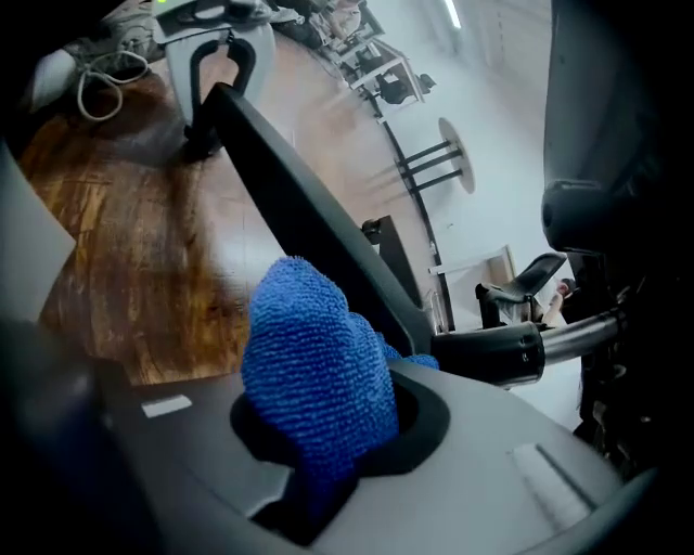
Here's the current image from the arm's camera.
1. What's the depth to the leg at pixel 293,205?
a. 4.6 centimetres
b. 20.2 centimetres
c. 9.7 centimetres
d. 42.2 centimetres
c.
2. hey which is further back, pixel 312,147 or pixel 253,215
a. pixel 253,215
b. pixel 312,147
b.
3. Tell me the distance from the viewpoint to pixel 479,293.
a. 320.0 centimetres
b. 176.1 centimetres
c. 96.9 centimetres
c.
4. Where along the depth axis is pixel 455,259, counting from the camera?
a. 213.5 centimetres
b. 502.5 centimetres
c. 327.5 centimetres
a.
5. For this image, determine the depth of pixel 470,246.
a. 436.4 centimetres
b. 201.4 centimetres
b.
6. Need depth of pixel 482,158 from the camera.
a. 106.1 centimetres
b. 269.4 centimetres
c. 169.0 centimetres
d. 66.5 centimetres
c.
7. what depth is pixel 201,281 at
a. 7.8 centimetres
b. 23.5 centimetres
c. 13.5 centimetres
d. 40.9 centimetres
c.
